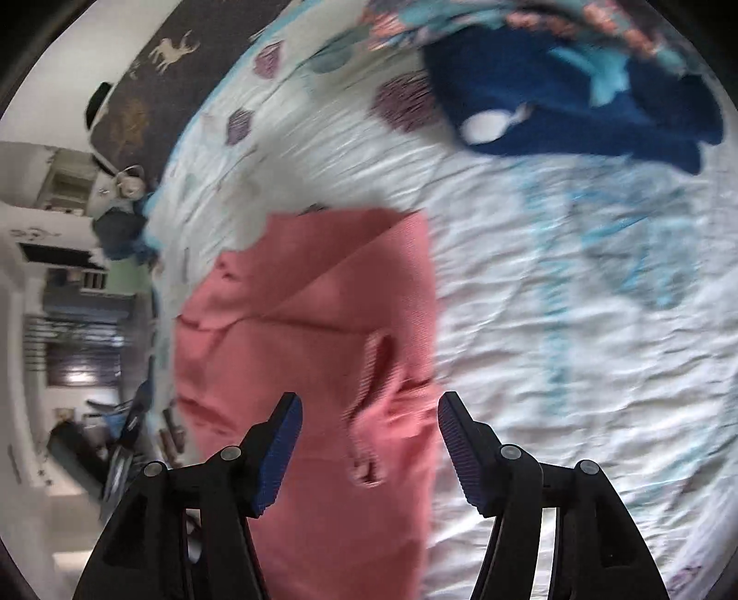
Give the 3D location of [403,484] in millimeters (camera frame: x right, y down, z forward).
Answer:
(21, 103, 162)

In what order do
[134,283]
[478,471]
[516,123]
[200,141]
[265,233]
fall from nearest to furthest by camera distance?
[478,471]
[516,123]
[265,233]
[200,141]
[134,283]

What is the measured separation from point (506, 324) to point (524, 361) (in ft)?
0.076

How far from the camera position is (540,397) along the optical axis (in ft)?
0.438

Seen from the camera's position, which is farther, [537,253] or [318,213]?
[318,213]

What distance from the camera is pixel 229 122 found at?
0.454 m

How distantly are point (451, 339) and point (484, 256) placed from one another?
0.054 meters

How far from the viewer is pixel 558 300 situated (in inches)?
5.21

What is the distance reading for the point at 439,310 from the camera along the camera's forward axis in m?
0.171

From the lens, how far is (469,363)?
0.520ft

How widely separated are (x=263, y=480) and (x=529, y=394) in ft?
0.450

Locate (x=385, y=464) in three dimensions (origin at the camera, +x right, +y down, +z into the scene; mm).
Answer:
(9, 91, 170)

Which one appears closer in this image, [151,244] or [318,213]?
[318,213]

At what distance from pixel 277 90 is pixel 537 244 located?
1.801 ft

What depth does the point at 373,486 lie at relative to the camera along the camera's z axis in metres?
0.177

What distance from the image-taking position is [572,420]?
121 mm

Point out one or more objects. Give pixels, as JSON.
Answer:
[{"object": "navy garment", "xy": [576, 106]}]

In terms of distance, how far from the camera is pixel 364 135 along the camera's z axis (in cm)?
21.5
